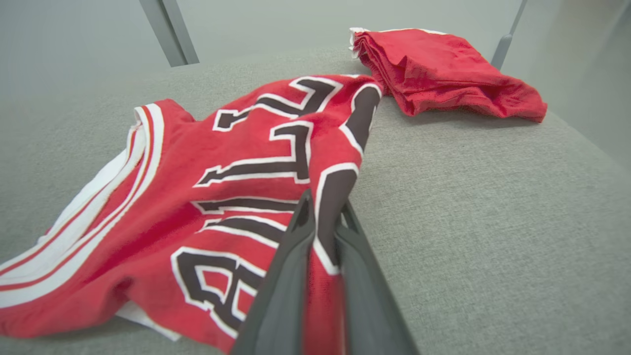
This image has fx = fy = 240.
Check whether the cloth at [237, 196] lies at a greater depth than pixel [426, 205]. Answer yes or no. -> No
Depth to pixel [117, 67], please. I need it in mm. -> 619 millimetres
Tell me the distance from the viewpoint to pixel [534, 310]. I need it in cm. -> 12.0 centimetres
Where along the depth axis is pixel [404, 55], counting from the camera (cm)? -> 20.4 centimetres
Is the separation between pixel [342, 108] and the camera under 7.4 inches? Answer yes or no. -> Yes
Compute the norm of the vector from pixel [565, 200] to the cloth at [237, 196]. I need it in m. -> 0.215 metres
